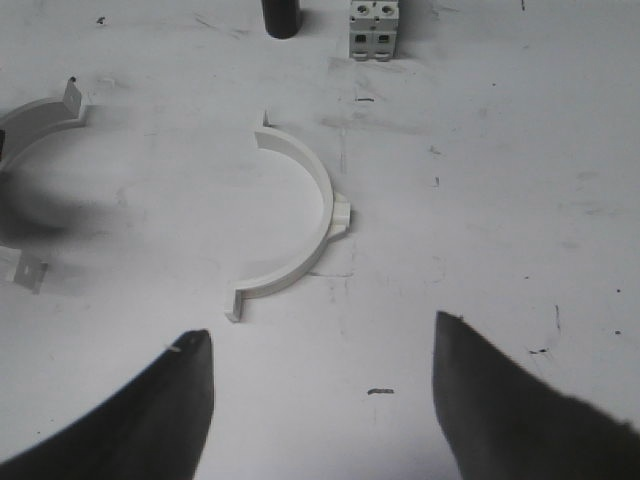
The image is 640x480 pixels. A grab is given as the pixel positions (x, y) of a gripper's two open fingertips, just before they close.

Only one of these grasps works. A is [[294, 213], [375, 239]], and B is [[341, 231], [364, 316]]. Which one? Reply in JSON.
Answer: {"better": "A", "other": "finger_hits_object"}

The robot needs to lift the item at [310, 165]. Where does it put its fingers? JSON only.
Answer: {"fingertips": [[306, 210], [366, 213]]}

